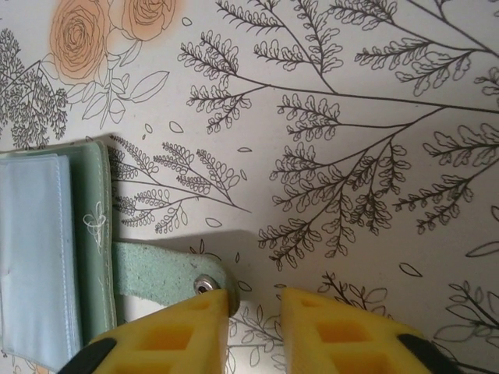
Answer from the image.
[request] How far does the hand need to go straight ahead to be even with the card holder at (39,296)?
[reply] Close to 36 mm.
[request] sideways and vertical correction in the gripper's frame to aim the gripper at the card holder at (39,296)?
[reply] Go 100 mm left and 34 mm down.
